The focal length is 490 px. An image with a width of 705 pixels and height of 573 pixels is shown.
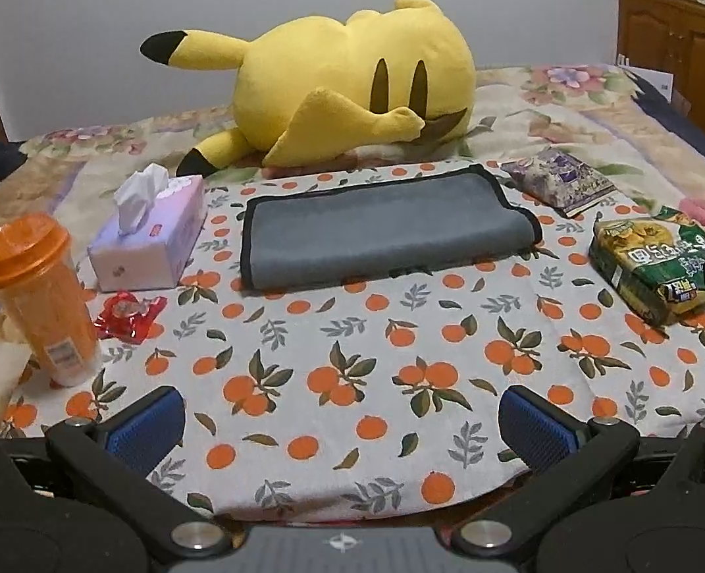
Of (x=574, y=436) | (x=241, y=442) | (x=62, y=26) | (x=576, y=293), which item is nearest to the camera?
(x=574, y=436)

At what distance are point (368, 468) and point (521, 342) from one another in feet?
0.566

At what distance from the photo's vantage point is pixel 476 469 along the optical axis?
0.300m

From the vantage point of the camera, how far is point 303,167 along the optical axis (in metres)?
0.735

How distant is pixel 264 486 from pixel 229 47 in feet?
2.105

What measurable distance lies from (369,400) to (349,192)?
322 millimetres

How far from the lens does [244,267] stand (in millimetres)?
462

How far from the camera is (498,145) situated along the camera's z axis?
775 mm

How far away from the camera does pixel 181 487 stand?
0.298 meters

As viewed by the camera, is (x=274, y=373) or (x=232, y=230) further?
(x=232, y=230)

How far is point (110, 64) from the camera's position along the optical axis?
157.2 centimetres

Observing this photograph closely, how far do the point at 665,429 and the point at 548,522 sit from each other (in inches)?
12.60

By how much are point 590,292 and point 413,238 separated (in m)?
0.185

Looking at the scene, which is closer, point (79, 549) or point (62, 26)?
point (79, 549)

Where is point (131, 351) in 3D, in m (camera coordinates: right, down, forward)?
(-0.201, 0.060, 0.411)

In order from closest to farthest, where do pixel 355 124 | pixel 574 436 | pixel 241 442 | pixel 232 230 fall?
pixel 574 436, pixel 241 442, pixel 232 230, pixel 355 124

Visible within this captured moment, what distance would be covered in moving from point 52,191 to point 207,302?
48.3cm

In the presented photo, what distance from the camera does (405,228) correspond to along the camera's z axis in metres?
0.517

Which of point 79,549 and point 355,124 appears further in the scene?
point 355,124

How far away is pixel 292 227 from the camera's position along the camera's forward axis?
0.543m

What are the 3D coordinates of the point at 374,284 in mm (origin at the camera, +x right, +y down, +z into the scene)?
(21, -2, 468)

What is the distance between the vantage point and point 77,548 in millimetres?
51

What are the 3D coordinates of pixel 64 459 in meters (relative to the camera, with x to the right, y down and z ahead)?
(-0.054, 0.033, 0.077)
